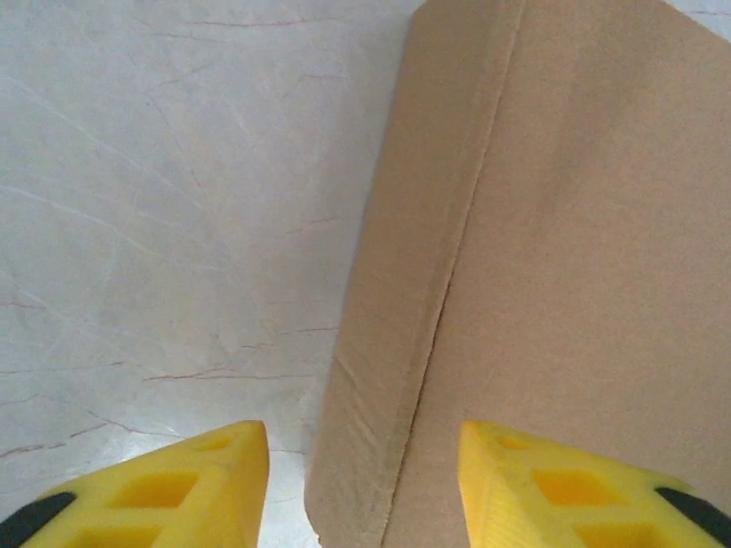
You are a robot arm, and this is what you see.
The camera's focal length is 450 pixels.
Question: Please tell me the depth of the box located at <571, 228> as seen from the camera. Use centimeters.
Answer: 10.4 cm

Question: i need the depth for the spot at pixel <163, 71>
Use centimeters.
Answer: 11.6 cm

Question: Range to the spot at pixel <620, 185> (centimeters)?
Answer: 10.7 cm

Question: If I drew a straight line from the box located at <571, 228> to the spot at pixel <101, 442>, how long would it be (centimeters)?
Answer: 13.7 cm

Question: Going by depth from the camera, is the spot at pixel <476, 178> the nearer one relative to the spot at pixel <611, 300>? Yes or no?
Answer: yes

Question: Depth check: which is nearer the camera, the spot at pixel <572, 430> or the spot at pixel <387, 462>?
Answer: the spot at pixel <387, 462>

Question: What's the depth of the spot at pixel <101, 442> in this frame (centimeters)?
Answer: 12.6 cm

